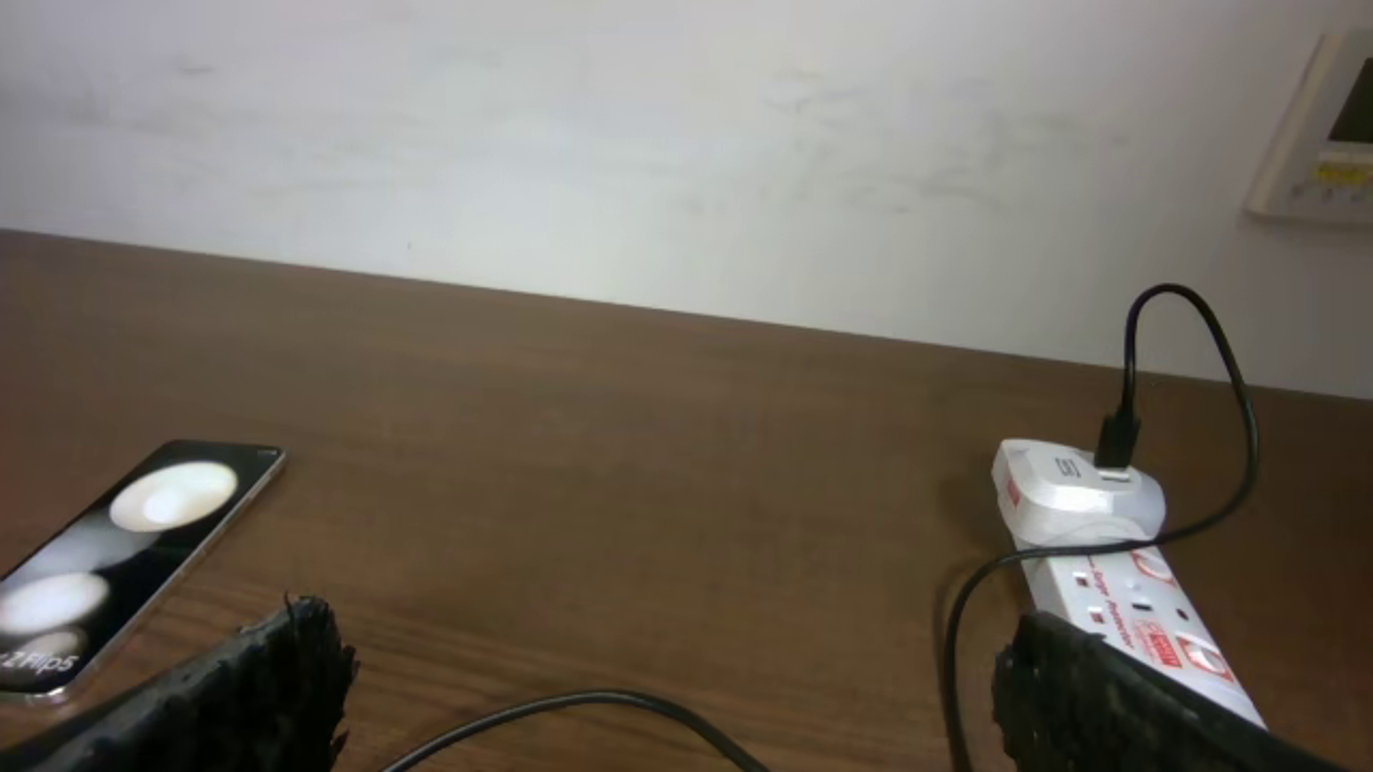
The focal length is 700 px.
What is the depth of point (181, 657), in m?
0.287
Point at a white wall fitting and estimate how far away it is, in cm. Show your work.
Location: (1318, 129)
Opposite edges: (1308, 65), (1308, 221)
Span in pixels = 221 - 65 = 156 px
Actual span: about 10.8 cm
Distance = focal length * actual span / span in pixels = 700 * 10.8 / 156 = 48.5 cm
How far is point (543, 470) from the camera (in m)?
0.417
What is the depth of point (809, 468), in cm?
43.7
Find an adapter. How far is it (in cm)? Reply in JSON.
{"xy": [1073, 492], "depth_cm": 33.3}
